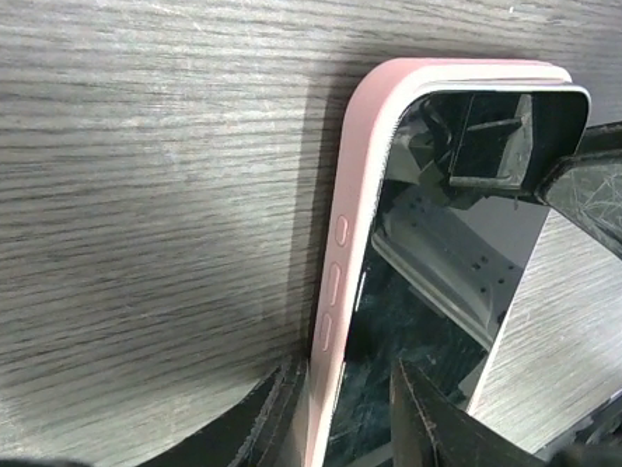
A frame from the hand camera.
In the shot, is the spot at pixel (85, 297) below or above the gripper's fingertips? above
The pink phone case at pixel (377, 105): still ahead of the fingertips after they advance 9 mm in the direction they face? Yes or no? yes
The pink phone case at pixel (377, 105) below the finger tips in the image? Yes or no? no
